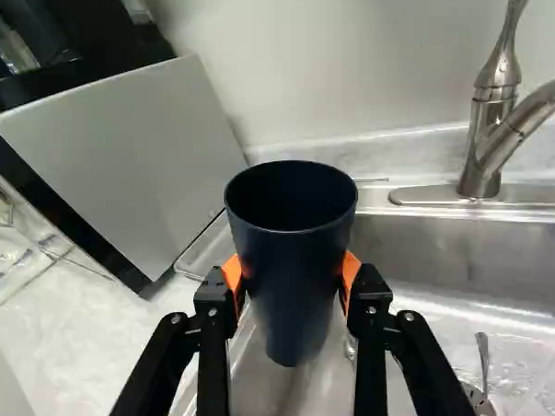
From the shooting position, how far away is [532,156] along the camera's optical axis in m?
0.336

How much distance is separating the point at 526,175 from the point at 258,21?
0.558 meters

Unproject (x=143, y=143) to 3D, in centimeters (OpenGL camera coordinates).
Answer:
(-21.9, 10.5, -37.5)

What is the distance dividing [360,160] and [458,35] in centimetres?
24.5

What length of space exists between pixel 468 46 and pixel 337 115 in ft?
0.757

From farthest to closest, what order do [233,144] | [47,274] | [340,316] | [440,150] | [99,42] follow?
[47,274] → [233,144] → [340,316] → [440,150] → [99,42]

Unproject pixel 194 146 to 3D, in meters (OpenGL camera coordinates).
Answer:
(-0.164, 0.121, -0.453)

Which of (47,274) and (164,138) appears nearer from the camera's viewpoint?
(164,138)

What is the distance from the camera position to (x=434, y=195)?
36.8 centimetres

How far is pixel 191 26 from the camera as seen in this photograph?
0.496 m

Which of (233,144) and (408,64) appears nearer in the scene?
(408,64)

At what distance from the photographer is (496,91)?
0.251m

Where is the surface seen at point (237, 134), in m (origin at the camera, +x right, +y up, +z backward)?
(-0.112, 0.202, -0.627)

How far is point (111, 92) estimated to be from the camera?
1.111 ft

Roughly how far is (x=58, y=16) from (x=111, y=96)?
120mm

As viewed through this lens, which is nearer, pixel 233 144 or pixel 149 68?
pixel 149 68

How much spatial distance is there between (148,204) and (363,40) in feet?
1.517

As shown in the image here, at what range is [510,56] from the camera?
23.4 cm

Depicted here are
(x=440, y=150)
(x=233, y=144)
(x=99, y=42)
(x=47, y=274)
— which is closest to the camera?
(x=99, y=42)

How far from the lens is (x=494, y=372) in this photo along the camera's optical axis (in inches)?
12.16

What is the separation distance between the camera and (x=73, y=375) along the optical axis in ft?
1.109

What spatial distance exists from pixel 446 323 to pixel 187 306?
47.2 centimetres

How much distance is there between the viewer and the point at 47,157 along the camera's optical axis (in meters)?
0.282
